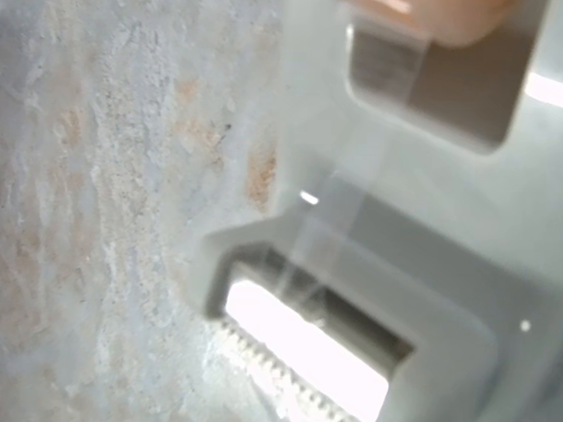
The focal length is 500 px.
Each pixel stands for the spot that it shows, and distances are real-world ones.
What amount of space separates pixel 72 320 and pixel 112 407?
30 mm

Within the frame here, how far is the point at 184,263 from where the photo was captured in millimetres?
138

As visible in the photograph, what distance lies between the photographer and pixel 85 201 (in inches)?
6.48

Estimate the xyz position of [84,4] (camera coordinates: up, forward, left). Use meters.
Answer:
(0.058, 0.163, 0.057)

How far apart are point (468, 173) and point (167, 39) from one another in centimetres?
10.5

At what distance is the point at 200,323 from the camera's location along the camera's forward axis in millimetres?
135

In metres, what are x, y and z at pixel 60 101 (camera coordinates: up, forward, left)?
(0.032, 0.172, 0.067)

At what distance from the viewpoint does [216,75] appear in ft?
0.425

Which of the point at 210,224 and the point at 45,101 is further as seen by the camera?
the point at 45,101

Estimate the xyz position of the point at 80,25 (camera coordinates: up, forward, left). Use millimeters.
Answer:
(53, 164, 59)

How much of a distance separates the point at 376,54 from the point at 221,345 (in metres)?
0.088

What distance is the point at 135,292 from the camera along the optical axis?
15.1cm

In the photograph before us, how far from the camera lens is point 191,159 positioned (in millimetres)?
136

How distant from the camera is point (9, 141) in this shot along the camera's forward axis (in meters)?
0.192

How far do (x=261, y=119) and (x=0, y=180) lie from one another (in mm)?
119

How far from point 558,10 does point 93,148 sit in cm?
14.2

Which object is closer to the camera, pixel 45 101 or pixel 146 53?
pixel 146 53

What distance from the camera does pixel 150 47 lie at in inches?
5.69

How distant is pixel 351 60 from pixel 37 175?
0.478 feet

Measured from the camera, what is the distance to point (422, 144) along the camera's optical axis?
61 millimetres
